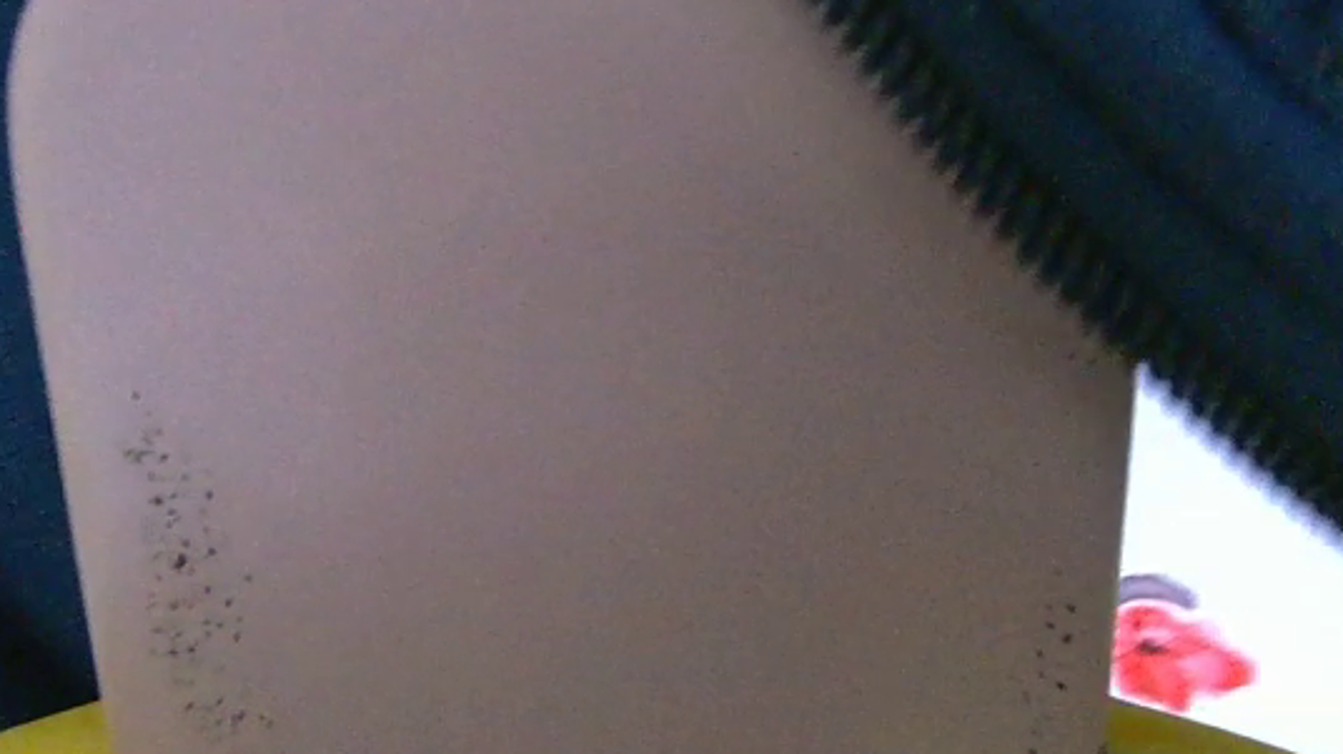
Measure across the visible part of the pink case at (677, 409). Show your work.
Real size: about 6.4 cm
Endpoints: (56, 409), (1128, 409)
Size in pixels = 1128 - 56 = 1072 px
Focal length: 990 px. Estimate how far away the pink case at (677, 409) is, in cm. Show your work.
Distance from the camera = focal length * real size / size in pixels = 990 * 6.4 / 1072 = 5.9 cm
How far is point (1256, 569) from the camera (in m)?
0.627
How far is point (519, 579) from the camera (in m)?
0.060
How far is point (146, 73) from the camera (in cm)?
5.4
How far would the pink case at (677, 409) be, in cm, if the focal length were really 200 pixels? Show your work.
Distance from the camera = focal length * real size / size in pixels = 200 * 6.4 / 1072 = 1.2 cm
